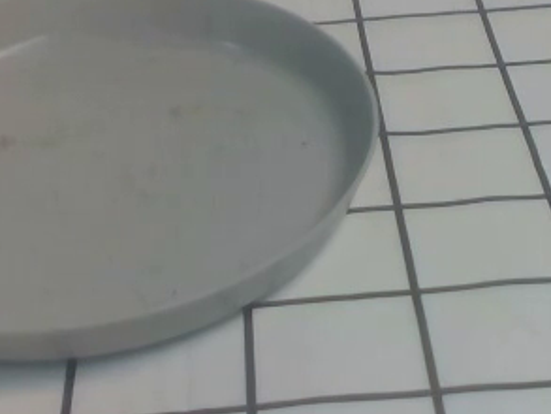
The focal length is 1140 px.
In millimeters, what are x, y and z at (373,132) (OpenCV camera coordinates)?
(31, -24, 367)

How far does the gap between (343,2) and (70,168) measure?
0.478ft

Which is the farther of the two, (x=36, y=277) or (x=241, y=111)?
(x=241, y=111)

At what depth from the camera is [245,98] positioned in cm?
41.0

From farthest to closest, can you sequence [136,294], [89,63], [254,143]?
[89,63] → [254,143] → [136,294]

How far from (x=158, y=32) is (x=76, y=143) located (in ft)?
0.226

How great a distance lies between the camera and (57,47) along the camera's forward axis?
441mm

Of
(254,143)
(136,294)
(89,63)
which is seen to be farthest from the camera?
(89,63)

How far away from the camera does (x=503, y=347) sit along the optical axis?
0.309 m

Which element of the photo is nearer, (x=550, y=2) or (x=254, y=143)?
(x=254, y=143)

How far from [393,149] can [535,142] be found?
48 millimetres

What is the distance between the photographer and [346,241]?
350 millimetres

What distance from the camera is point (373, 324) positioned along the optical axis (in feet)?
1.049

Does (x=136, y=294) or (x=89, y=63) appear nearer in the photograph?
(x=136, y=294)

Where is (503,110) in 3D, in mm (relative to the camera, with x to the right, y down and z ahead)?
(80, -34, 402)

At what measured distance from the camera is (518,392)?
295mm

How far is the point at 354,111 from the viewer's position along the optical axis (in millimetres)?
384

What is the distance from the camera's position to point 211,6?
0.436 metres

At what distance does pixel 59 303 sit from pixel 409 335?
0.101 m

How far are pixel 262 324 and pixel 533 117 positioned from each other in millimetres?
137

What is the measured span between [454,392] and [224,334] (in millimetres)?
67

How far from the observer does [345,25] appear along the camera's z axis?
45.6 centimetres

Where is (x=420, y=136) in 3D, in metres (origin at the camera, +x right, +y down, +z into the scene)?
(0.050, -0.024, 0.393)
